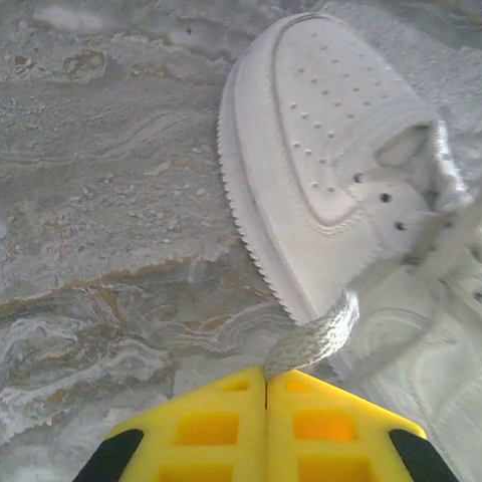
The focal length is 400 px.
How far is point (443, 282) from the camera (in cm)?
14.7
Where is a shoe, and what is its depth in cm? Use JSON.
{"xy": [331, 175], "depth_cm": 16.3}
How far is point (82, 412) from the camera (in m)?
0.186
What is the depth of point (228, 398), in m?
0.074
